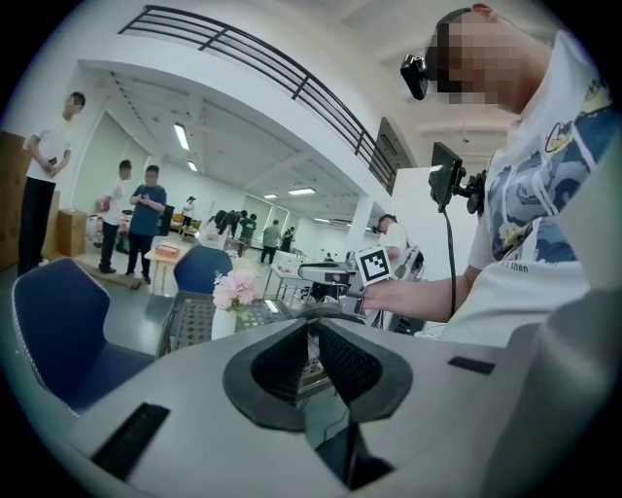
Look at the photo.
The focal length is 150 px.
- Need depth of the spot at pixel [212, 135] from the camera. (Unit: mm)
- 2343 mm from the camera.
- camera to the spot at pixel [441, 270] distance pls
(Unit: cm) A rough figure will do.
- Approximately 237 cm.
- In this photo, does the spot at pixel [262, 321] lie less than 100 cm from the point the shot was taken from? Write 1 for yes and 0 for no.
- 1
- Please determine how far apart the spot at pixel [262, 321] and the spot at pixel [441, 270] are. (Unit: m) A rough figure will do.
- Roughly 3.31 m.
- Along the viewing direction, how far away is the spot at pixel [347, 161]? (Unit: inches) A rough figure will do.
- Looks like 90 in.
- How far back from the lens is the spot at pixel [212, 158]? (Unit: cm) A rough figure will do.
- That's 353 cm.
